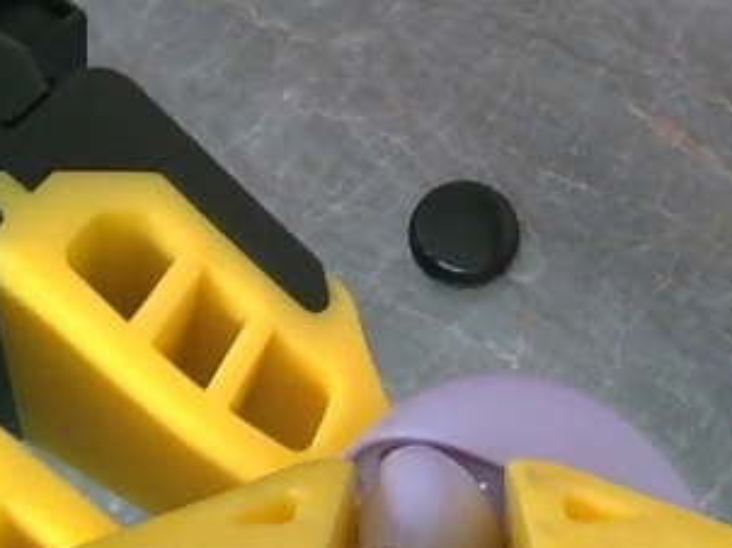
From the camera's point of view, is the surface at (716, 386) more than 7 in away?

yes

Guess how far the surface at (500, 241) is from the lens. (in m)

0.410 m

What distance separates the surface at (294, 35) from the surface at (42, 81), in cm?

40.0 cm

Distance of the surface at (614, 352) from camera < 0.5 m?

yes

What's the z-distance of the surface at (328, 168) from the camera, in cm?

45.6 cm

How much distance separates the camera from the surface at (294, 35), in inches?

19.3 in

